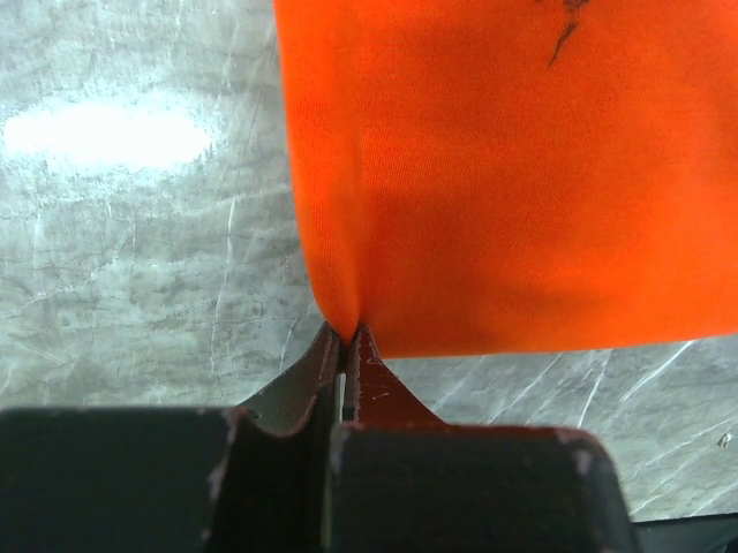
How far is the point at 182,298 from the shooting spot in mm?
137

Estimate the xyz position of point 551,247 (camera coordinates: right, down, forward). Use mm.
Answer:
(56, -10, 137)

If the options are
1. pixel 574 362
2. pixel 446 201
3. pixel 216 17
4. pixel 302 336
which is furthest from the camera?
pixel 574 362

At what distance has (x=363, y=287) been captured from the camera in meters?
0.138

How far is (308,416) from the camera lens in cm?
7.4

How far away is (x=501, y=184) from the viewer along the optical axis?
125 mm

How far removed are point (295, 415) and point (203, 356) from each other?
85 mm

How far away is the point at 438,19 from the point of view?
103 millimetres

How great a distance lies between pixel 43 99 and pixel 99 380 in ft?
0.291

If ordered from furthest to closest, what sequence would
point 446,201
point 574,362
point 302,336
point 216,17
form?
1. point 574,362
2. point 302,336
3. point 446,201
4. point 216,17

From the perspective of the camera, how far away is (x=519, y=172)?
0.406ft

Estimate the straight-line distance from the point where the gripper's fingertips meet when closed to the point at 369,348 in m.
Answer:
0.032

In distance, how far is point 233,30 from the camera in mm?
102

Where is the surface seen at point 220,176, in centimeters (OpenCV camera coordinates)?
(-3.9, -2.7, 11.9)

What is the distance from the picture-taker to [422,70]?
4.31 inches

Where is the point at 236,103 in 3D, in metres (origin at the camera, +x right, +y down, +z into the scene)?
(-0.032, -0.043, 0.110)

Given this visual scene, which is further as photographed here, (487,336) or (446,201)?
(487,336)

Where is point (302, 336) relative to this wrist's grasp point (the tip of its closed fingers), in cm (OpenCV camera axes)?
(-1.6, 0.2, 0.2)

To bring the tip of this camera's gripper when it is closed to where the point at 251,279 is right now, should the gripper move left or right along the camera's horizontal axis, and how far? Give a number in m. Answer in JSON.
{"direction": "left", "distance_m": 0.029}

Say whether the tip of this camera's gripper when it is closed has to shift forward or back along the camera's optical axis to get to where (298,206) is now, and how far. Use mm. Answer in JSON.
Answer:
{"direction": "back", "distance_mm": 26}

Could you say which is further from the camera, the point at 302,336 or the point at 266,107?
the point at 302,336

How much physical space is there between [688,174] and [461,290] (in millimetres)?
75

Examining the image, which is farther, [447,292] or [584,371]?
[584,371]

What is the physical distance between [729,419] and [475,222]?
0.193 meters

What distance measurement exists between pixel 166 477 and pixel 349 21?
4.04 inches

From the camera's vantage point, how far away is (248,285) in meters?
0.138

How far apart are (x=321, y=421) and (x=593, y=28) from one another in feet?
0.358
